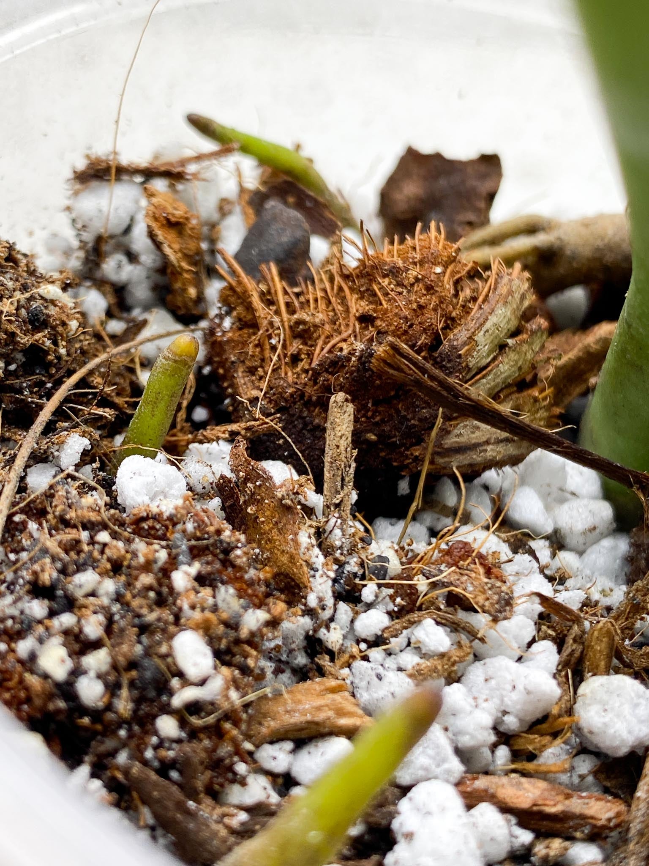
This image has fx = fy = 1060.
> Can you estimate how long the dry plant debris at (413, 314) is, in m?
0.037 m
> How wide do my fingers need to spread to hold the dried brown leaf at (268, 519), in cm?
0.5 cm
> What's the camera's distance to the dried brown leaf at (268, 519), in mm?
87 mm
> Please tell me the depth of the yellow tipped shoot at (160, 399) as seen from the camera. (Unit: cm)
9.1 cm
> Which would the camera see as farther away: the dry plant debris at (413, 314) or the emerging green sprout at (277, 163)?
the emerging green sprout
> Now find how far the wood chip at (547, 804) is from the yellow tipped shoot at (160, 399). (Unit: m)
0.045 m
